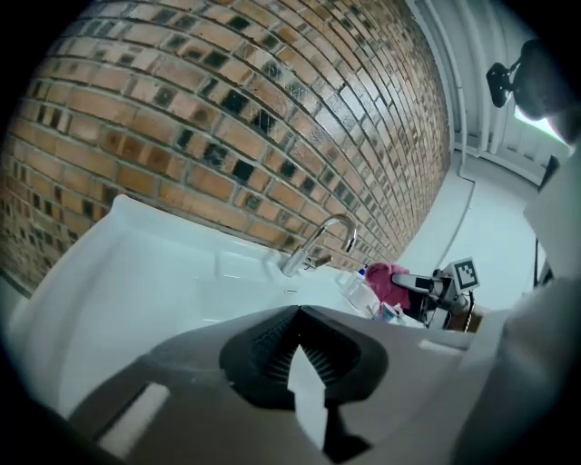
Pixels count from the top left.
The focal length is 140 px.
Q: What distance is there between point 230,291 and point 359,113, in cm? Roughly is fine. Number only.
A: 64
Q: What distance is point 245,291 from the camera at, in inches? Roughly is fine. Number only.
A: 13
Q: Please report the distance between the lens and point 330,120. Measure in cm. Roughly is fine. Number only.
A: 31
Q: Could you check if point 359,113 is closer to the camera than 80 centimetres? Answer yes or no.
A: Yes
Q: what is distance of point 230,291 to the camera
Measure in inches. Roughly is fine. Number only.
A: 12
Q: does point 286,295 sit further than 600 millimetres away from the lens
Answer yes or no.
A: No
